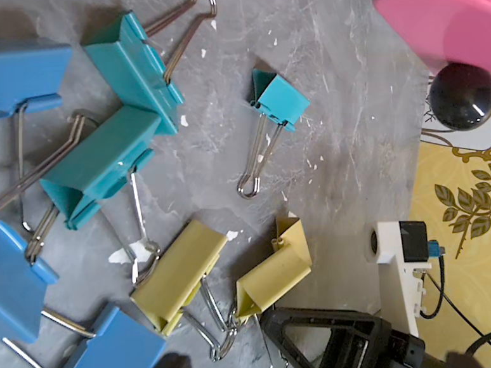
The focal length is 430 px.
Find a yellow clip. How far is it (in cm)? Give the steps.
Position in the image: (165, 292)
Endpoints: (158, 262), (199, 288)
Apparent size = √((199 - 158)² + (288 - 262)²) = 49 px
True size ≈ 2.6 cm
Depth = focal length × true size / apparent size = 430 × 2.6 / 49 = 22.8 cm
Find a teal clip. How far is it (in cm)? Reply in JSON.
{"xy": [85, 178], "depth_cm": 16.1}
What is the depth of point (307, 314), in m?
0.317
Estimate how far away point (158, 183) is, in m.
0.223
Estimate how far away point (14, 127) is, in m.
0.159
